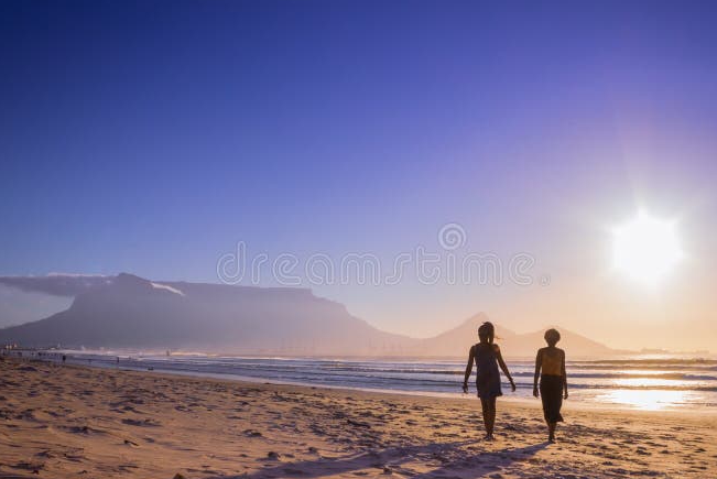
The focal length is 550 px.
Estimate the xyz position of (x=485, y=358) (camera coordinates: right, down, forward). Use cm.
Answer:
(270, 255, 1156)

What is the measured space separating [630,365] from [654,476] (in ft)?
226

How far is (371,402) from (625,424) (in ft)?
27.7

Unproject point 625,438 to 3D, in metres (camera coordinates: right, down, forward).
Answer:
(5.65, 4.24, 11.31)

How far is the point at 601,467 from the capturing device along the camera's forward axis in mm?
7971

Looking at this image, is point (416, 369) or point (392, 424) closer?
point (392, 424)

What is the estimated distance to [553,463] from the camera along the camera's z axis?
8257mm

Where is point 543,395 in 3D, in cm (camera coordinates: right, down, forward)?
(386, 328, 1123)

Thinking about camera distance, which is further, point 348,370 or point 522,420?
point 348,370

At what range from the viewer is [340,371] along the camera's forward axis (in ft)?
180

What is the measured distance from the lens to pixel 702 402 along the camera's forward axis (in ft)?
73.5

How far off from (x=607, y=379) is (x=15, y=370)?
37870mm

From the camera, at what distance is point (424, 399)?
75.0 feet

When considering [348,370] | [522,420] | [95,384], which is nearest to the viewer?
[522,420]

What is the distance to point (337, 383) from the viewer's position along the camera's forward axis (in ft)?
112

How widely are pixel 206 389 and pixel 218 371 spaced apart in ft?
99.5

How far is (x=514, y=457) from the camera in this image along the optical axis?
8715 millimetres

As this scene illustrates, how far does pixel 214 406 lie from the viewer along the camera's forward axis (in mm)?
14025

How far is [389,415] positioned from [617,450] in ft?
20.9

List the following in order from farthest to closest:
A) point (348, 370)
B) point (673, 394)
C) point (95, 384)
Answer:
point (348, 370)
point (673, 394)
point (95, 384)

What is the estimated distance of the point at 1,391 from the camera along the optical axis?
12.6m

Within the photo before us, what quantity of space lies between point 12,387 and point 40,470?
10.4 metres
